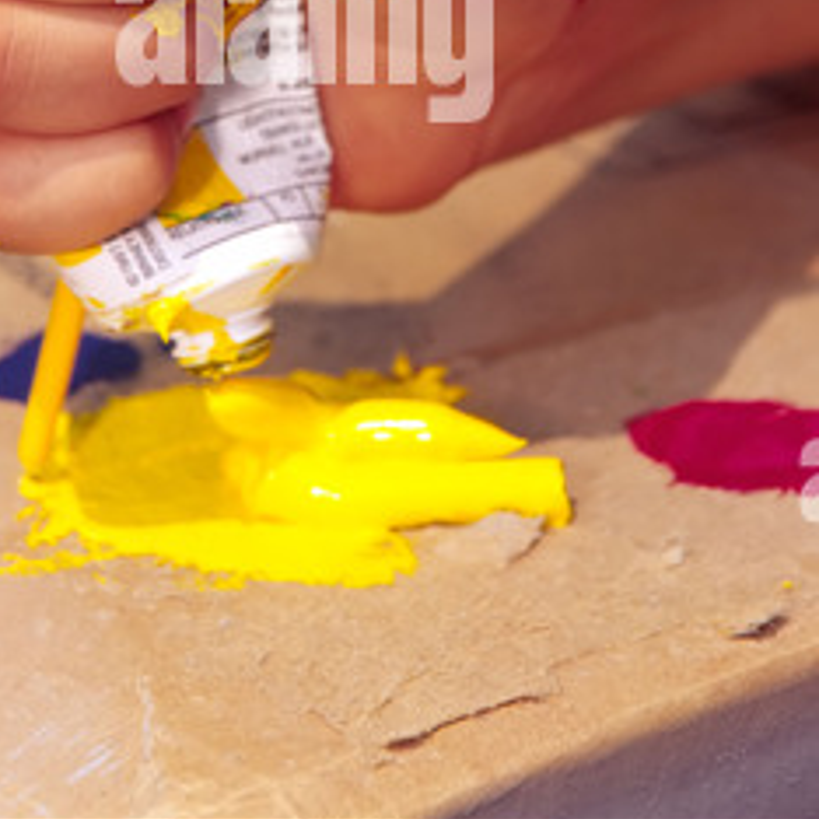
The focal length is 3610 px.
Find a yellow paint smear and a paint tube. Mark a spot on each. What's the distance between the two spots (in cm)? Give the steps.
Yellow paint smear: at (278, 481), depth ≈ 39.8 cm
Paint tube: at (267, 47), depth ≈ 40.7 cm
Difference in the image plane ≈ 4.8 cm
Depth difference = 40.7 - 39.8 = 0.9 cm
Distance = √(difference in the image plane² + depth difference²) = √(4.8² + 0.9²) = 4.9 cm
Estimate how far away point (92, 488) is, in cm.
40.2
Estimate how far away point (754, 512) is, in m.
0.402
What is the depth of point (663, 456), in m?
0.410
